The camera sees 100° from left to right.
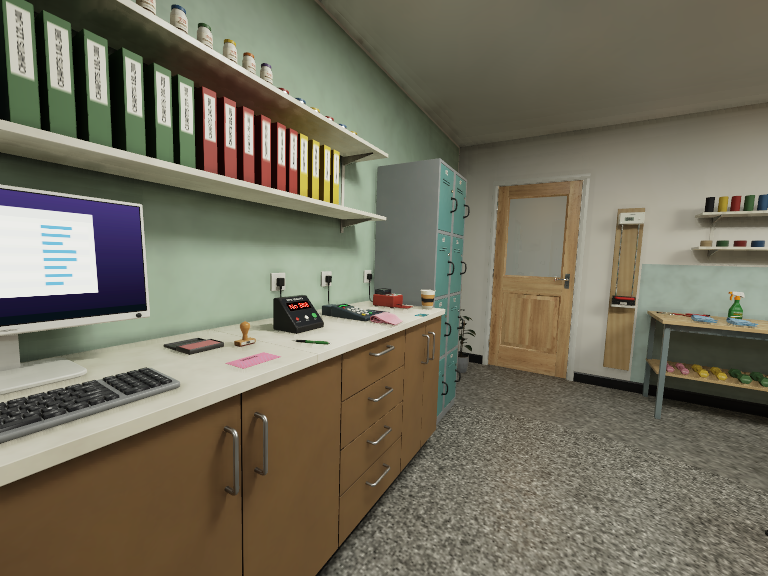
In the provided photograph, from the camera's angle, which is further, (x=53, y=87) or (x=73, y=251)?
(x=73, y=251)

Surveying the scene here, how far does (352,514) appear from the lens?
1.27m

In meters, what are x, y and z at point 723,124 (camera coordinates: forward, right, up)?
(2.633, 2.758, 1.328)

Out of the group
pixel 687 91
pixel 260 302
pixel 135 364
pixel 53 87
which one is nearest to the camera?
pixel 53 87

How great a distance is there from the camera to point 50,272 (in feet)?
2.44

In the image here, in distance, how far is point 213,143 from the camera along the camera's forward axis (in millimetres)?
1004

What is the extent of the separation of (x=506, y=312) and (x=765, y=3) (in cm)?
264.3

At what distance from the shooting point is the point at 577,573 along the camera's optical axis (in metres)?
1.24

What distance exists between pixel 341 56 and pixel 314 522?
2.21 m

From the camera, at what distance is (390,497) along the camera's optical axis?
63.13 inches

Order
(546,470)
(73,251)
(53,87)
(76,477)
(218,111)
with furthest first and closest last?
(546,470) > (218,111) > (73,251) > (53,87) > (76,477)

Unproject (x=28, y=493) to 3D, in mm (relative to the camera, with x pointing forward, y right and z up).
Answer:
(480, -527, -304)

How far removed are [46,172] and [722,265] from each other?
4.13m

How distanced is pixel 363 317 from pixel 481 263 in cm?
251.7

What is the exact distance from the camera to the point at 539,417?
248.3 centimetres

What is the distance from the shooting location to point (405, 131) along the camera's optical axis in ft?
8.36

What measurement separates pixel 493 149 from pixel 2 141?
3.67 meters

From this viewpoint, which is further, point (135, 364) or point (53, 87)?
point (135, 364)

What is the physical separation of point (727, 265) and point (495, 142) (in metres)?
2.30

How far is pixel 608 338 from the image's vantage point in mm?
3095

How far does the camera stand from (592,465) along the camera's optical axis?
1910mm

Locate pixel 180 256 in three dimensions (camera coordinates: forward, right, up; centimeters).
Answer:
(115.6, -72.6, 11.2)

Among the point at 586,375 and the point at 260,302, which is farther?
the point at 586,375
